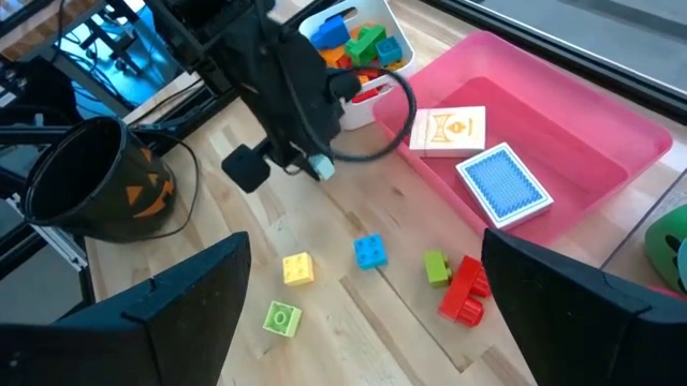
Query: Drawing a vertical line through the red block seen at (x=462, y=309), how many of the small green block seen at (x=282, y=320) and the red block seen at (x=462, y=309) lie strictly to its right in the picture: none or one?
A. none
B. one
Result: A
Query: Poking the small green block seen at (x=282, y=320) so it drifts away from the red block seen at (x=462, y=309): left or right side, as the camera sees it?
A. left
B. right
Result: B
